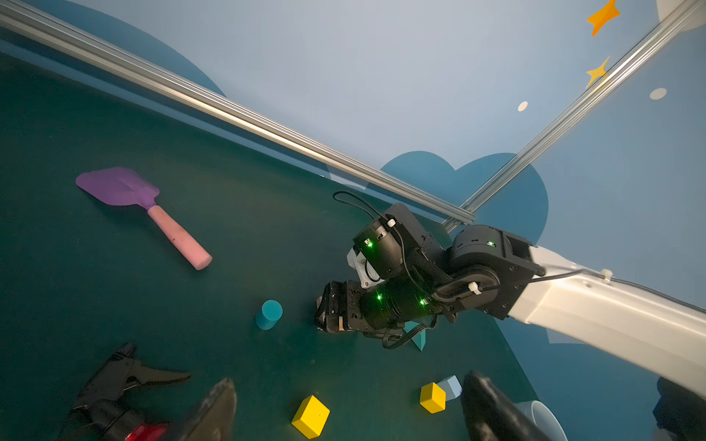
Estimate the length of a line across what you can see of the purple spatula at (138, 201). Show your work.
Real size ≈ 16.7 cm
Edges: (95, 171), (198, 243)
Apparent size = √((198 - 95)² + (243 - 171)²) = 126 px
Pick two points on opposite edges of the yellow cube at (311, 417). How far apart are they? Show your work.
Real size ≈ 3.6 cm
Edges: (297, 410), (324, 424)
Apparent size = √((324 - 297)² + (424 - 410)²) = 30 px
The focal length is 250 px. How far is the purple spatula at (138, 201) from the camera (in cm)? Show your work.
Depth = focal length · real size / apparent size = 250 · 16.7 / 126 = 33.1 cm
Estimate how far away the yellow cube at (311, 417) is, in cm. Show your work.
Depth = focal length · real size / apparent size = 250 · 3.6 / 30 = 30.0 cm
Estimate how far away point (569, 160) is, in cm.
74.7
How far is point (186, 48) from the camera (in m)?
0.472
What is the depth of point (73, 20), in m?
0.418
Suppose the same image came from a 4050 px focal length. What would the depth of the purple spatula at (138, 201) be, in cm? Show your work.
Depth = focal length · real size / apparent size = 4050 · 16.7 / 126 = 536.8 cm
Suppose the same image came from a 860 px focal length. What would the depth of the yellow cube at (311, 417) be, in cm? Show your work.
Depth = focal length · real size / apparent size = 860 · 3.6 / 30 = 103.2 cm
